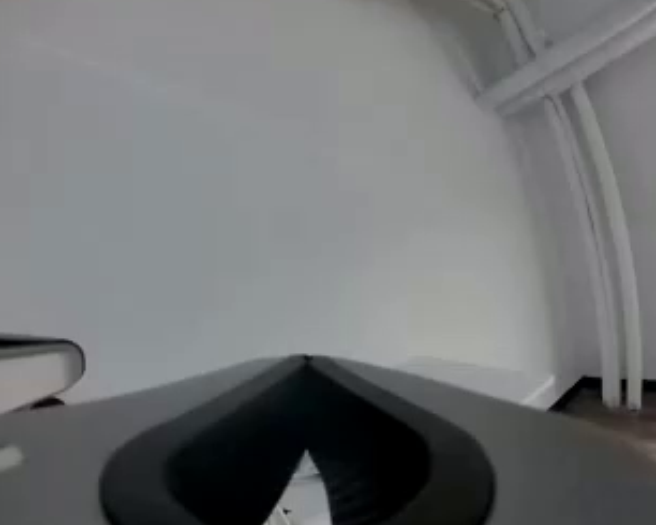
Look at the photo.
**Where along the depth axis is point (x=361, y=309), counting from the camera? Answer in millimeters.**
1225 millimeters

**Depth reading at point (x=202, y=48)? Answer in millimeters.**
1050 millimeters

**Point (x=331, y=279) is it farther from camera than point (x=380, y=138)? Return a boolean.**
False

